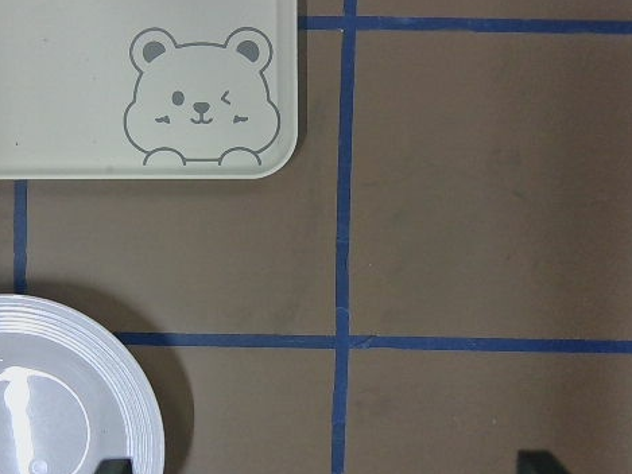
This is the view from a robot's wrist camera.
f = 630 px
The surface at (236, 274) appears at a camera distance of 47.1 cm.
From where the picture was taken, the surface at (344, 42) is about 46.6 cm away.
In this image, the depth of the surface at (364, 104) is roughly 46.9 cm.
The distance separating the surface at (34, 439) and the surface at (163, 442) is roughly 10.9 cm.
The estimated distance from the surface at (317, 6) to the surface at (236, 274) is 20.7 cm.
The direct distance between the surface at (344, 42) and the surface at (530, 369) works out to 28.4 cm.
